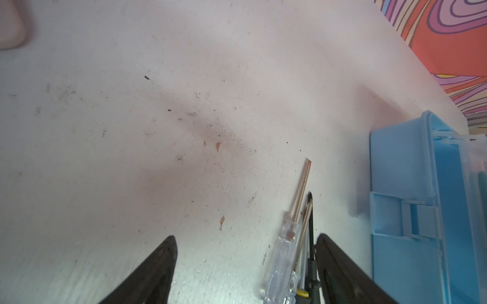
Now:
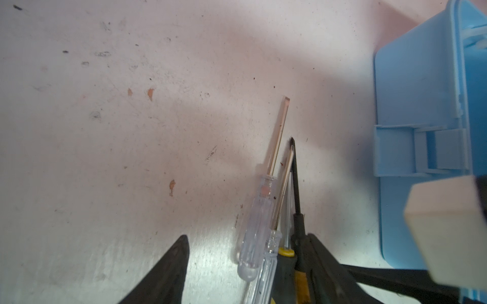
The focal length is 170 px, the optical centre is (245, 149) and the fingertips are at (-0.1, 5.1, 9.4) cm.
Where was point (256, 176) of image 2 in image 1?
[282, 221]
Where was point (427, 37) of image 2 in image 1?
[408, 133]
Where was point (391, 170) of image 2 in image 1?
[384, 230]
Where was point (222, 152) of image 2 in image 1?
[259, 198]
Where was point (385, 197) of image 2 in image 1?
[377, 253]
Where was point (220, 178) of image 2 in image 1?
[256, 220]
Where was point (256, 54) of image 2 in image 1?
[290, 124]
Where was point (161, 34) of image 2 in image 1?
[231, 104]
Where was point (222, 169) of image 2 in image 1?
[258, 212]
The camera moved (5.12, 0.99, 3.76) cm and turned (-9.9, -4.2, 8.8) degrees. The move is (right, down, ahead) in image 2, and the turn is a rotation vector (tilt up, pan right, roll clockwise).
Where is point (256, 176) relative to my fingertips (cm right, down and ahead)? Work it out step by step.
Match in image 1: (282, 221)
Lens distortion: small
Corrected for the turn = (282, 221) rotated by (9.9, 4.2, -8.8) degrees = (301, 183)
Disparity in x = 301 - 256 = 45 px
Pixels from centre = 301 - 245 = 56 px
Depth = (focal length * move right - pixels from centre * move ahead) / disparity = (170 * 5.12 - 56 * 3.76) / 45 = (870.4 - 210.56) / 45 = 659.84 / 45 = 14.7 cm
Right of the camera = (x - centre x) * depth / focal length = (256 - 245) * 14.7 / 170 = 1.0 cm
Down from the camera = (y - centre y) * depth / focal length = (176 - 149) * 14.7 / 170 = 2.3 cm
Offset = (right, down, depth) - fingertips = (1.0, 2.3, 14.7) - (-0.1, 5.1, 9.4) = (1.1, -2.8, 5.3) cm
Between the fingers? no
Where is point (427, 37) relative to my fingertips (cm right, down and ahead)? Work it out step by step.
Match in image 1: (408, 133)
Lens distortion: small, but non-square pixels can throw off triangulation
Estimated depth: about 16.4 cm
Right of the camera: about 17.6 cm
Down from the camera: about -10.1 cm
Offset = (right, down, depth) - fingertips = (17.6, -10.1, 16.4) - (-0.1, 5.1, 9.4) = (17.7, -15.2, 7.0) cm
Between the fingers? no
